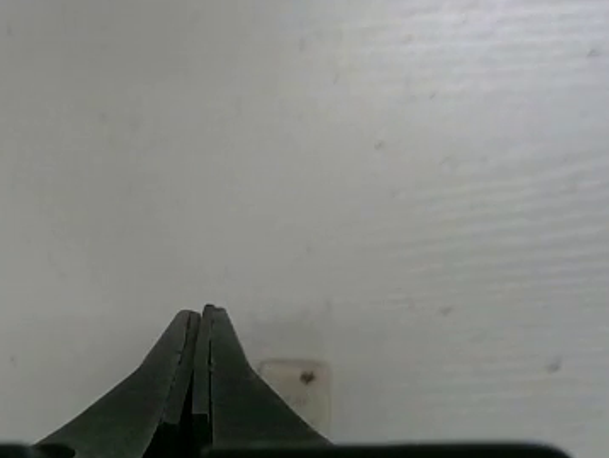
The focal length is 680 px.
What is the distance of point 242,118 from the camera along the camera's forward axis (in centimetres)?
20.8

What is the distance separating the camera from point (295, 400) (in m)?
0.197

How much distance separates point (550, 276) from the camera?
0.205 meters

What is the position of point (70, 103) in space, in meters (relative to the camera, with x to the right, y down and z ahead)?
(-0.076, -0.041, 0.211)

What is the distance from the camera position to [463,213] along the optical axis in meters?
0.206

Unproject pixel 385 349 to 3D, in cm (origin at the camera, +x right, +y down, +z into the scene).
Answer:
(2.4, 3.7, 20.9)

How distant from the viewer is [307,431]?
0.269 feet

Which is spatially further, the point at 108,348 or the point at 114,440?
the point at 108,348

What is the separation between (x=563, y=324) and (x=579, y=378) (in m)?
0.017

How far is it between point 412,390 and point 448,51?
10.2cm

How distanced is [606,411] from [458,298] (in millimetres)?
53

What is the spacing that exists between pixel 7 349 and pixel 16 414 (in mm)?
22

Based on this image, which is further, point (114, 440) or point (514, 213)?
point (514, 213)

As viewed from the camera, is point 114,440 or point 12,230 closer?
point 114,440

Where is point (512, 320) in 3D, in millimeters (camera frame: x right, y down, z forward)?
(61, 27, 206)

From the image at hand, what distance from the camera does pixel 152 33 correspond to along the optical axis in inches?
8.22

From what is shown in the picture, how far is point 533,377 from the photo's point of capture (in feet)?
0.678

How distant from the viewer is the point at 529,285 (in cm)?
20.6

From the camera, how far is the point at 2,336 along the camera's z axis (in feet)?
0.709

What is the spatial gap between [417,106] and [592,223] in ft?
0.199

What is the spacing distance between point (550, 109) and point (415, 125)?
0.038 metres
